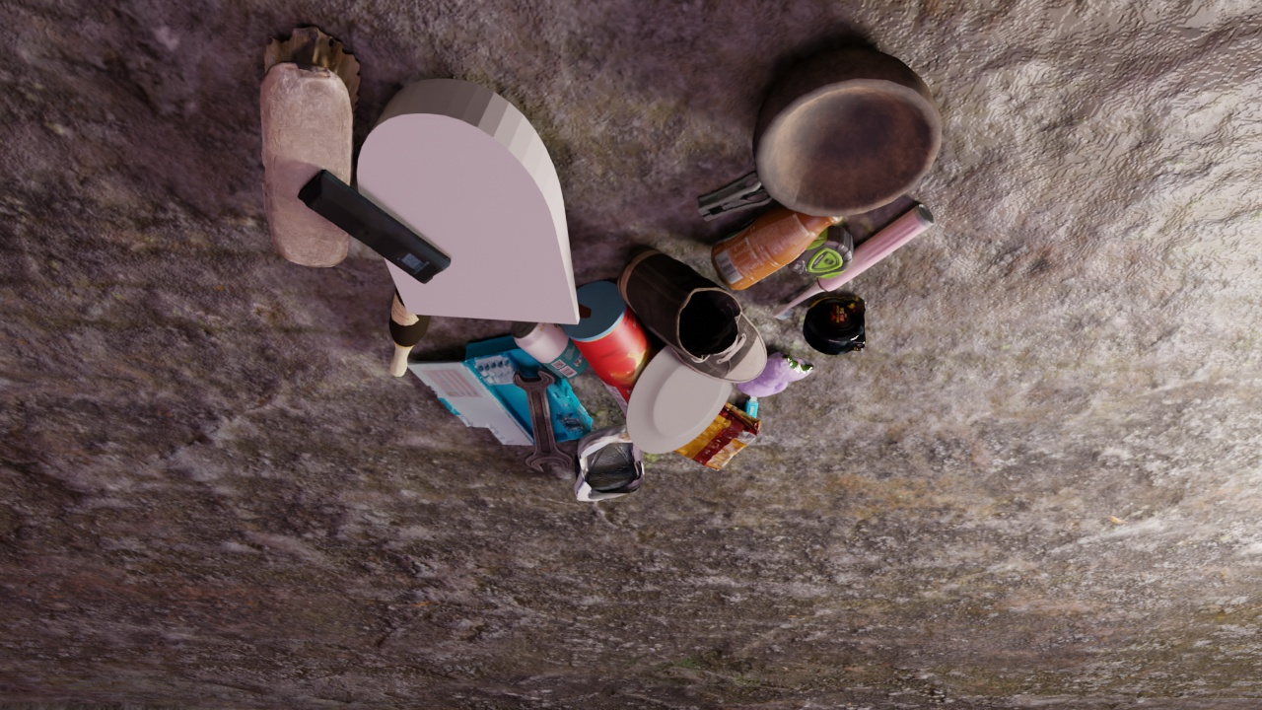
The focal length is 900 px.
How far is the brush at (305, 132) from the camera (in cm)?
86.0
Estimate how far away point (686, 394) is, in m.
1.119
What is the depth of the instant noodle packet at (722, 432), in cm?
128.1
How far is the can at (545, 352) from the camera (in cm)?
109.8
